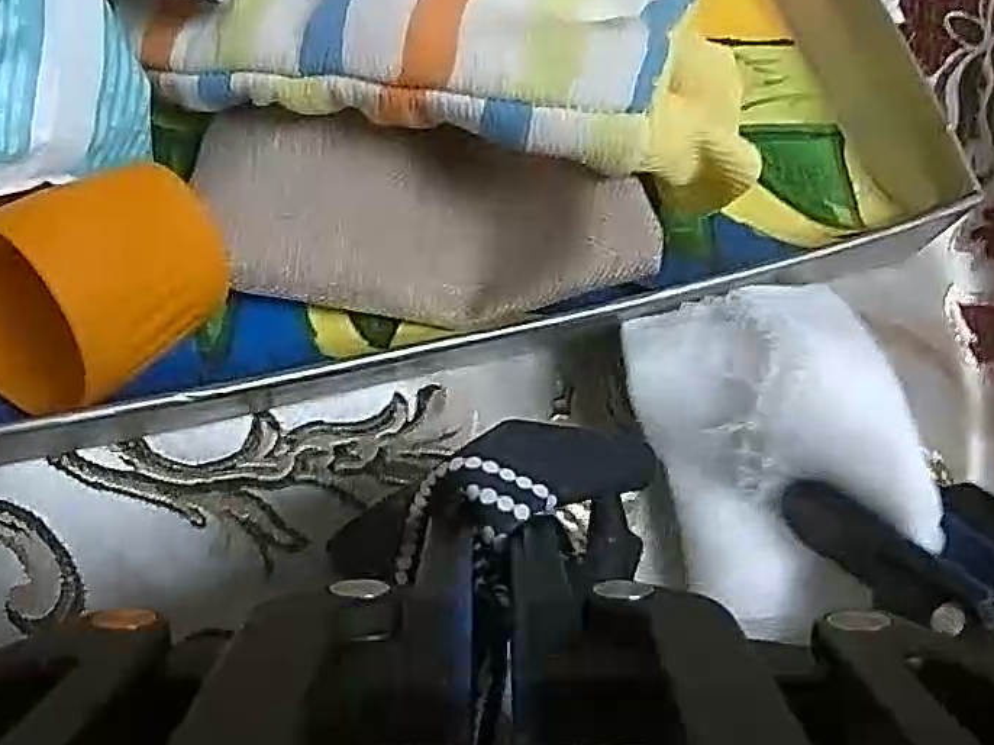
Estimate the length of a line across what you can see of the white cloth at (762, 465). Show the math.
True size ~ 5.6 cm
Edges: (671, 494), (914, 419)
Size in the image = sqrt((914 - 671)**2 + (494 - 419)**2) = 254 px
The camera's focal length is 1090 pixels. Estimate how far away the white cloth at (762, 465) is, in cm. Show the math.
Depth = focal length * true size / size in the image = 1090 * 5.6 / 254 = 24.0 cm
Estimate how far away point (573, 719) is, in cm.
10.3
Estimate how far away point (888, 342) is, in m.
0.29
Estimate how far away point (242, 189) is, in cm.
23.1
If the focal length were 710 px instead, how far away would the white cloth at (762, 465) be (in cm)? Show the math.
Depth = focal length * true size / size in the image = 710 * 5.6 / 254 = 15.7 cm
